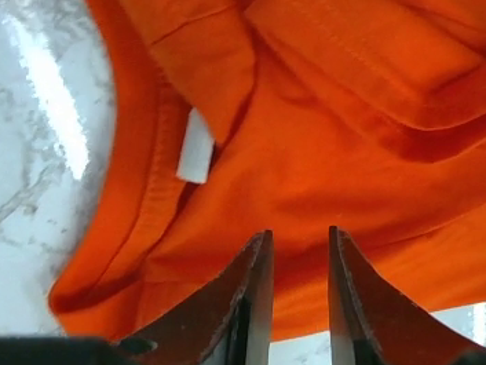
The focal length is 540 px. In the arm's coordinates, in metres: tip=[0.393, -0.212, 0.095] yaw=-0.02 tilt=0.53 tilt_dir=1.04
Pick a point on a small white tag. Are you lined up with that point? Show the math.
Small white tag: pixel (196, 153)
Where the gripper would land: (254, 157)
Offset right in the picture: about -0.021 m
Offset up in the picture: about 0.005 m
Picture right, in the arm's axes = (cos(yaw), sin(yaw)) = (cos(-0.02), sin(-0.02)) = (1.000, -0.020)
Picture up, in the arm's axes = (-sin(yaw), cos(yaw)) = (0.020, 1.000)
Move = offset right * picture right + offset up * picture up = -0.021 * (1.000, -0.020) + 0.005 * (0.020, 1.000) = (-0.021, 0.005) m
Goal = tip + move = (0.393, -0.212) + (-0.021, 0.005) = (0.372, -0.207) m
Length of the move = sqrt((-0.021)^2 + 0.005^2) = 0.022 m
Lined up (within 0.02 m)? 0.022 >= 0.02, so no
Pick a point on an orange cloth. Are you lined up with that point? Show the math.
Orange cloth: pixel (456, 54)
Where the gripper would land: (254, 157)
Offset right in the picture: about 0.083 m
Offset up in the picture: about 0.033 m
Picture right, in the arm's axes = (cos(yaw), sin(yaw)) = (cos(-0.02), sin(-0.02)) = (1.000, -0.020)
Picture up, in the arm's axes = (-sin(yaw), cos(yaw)) = (0.020, 1.000)
Move = offset right * picture right + offset up * picture up = 0.083 * (1.000, -0.020) + 0.033 * (0.020, 1.000) = (0.084, 0.031) m
Goal = tip + move = (0.393, -0.212) + (0.084, 0.031) = (0.477, -0.181) m
Length of the move = sqrt(0.084^2 + 0.031^2) = 0.090 m
Lined up (within 0.02 m)? 0.090 >= 0.02, so no
